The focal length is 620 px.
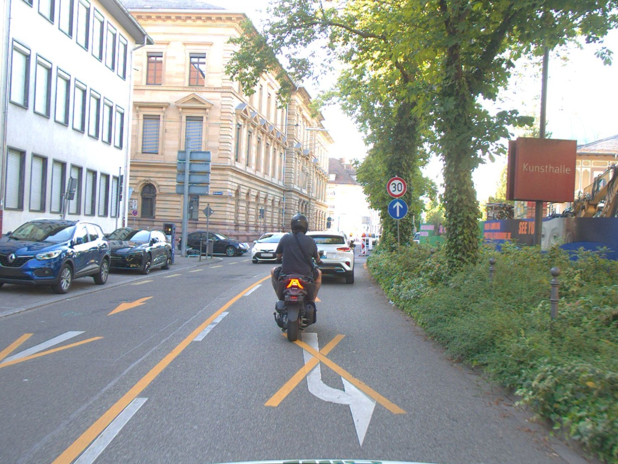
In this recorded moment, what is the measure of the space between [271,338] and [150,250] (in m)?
13.2

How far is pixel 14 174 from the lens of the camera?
2162cm

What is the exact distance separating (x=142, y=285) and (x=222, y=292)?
3348 millimetres

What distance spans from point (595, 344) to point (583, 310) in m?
1.83

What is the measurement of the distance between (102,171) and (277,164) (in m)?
34.9

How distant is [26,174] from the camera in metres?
22.2

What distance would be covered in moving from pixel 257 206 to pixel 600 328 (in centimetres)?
4983

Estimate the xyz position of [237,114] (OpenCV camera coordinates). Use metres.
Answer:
(-5.43, -8.54, 47.41)

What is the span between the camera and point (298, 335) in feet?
27.2

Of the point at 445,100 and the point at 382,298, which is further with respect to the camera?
the point at 382,298

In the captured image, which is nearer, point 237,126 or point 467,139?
point 467,139

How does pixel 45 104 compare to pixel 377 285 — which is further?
pixel 45 104

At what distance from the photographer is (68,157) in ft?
85.0

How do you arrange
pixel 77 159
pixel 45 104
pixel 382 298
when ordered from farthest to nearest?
pixel 77 159, pixel 45 104, pixel 382 298

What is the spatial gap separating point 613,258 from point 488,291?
5.20m

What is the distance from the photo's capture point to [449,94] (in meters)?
11.2

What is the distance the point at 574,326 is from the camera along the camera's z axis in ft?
21.3

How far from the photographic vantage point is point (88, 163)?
28.1 meters

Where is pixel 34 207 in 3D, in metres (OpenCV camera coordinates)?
(-10.30, -0.87, 23.22)

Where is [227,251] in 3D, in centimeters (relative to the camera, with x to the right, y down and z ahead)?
(-479, 106, 3650)

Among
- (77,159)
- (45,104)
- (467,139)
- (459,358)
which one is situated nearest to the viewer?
(459,358)

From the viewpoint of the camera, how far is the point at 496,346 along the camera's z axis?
6.91m

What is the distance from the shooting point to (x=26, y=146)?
22.1 metres
